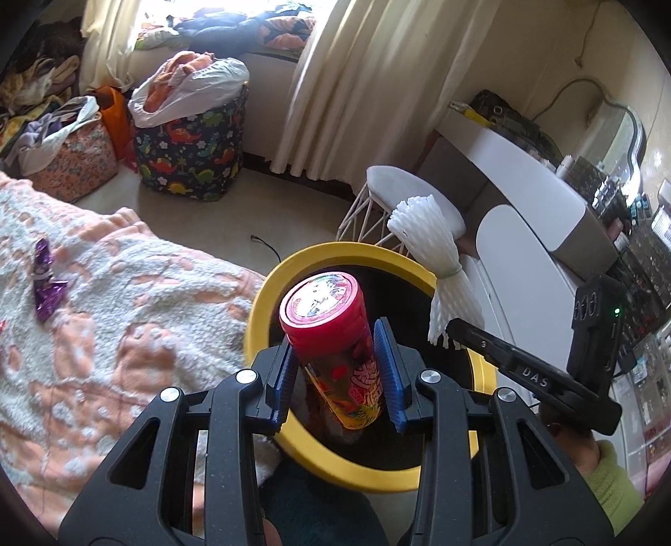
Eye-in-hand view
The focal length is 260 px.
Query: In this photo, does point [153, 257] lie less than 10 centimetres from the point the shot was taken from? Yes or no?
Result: No
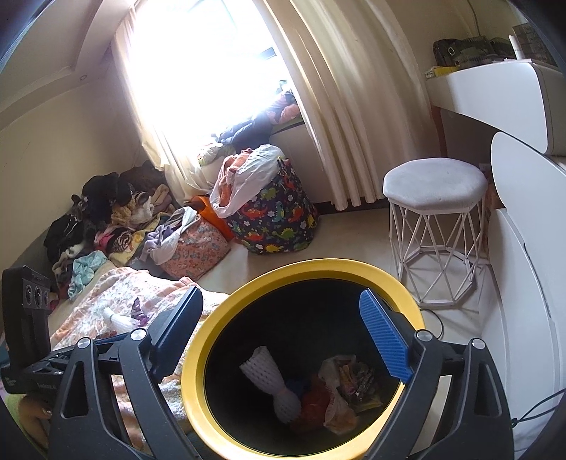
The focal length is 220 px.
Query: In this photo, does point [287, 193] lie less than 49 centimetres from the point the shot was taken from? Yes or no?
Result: No
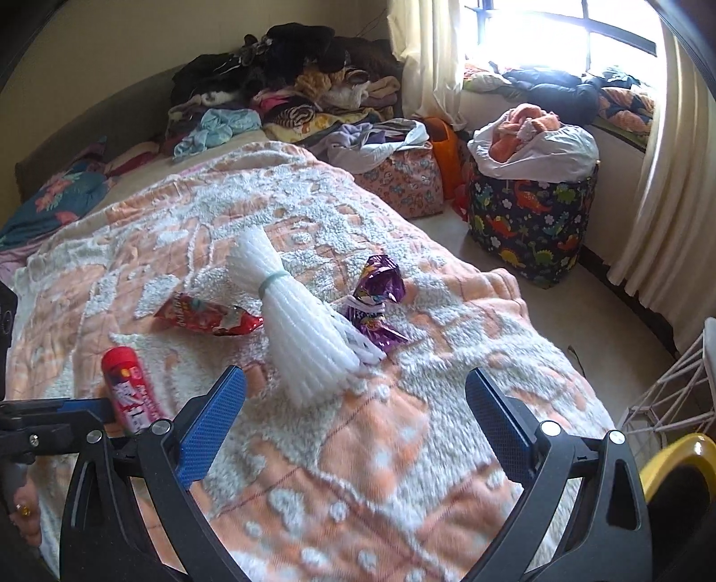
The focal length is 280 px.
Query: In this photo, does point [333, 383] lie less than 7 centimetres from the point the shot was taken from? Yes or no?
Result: No
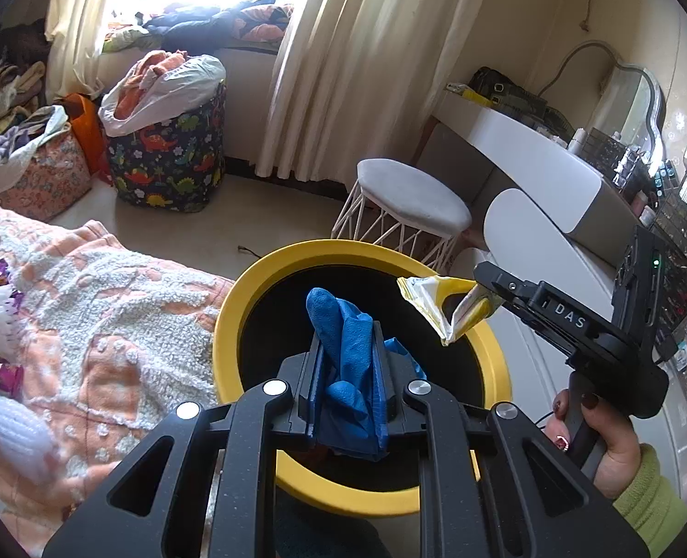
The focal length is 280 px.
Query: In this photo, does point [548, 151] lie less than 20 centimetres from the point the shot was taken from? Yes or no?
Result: No
